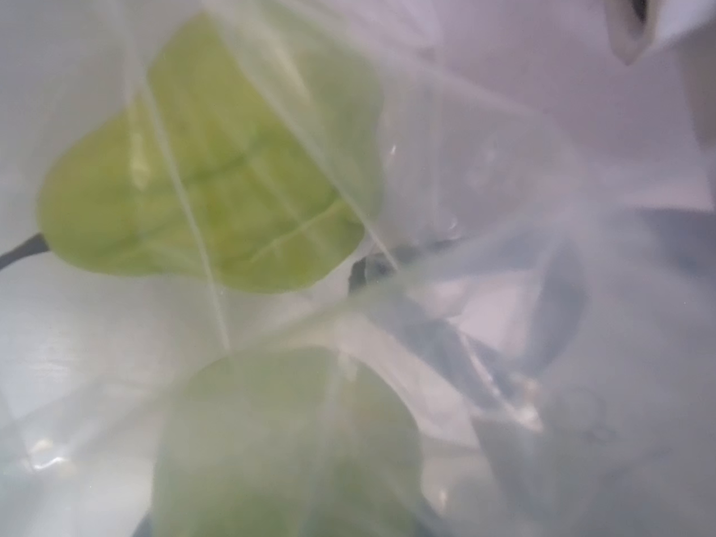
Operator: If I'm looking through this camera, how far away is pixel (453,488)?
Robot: Approx. 6.0 in
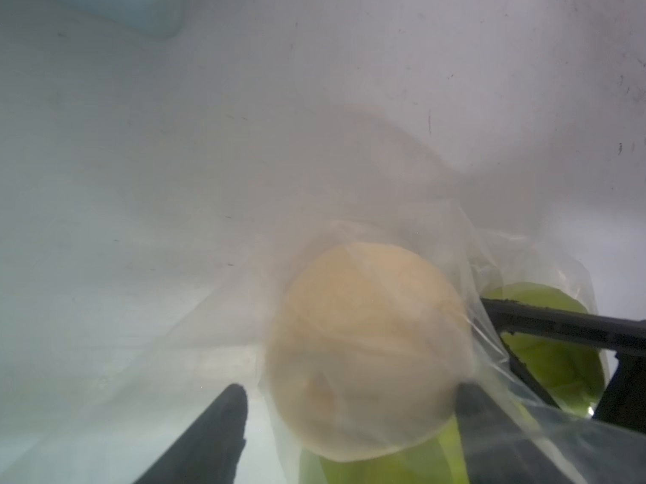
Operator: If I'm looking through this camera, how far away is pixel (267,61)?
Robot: Approx. 4.6 in
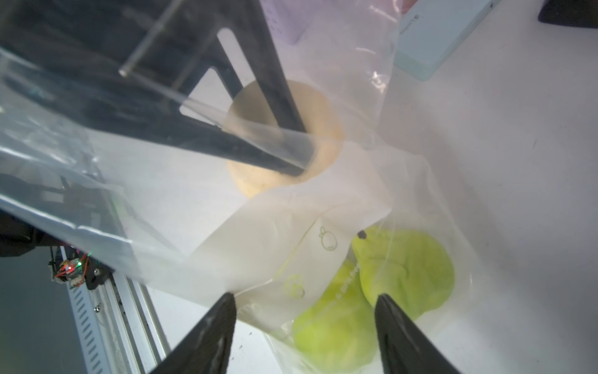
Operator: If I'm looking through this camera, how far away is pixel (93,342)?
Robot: Approx. 12.2 in
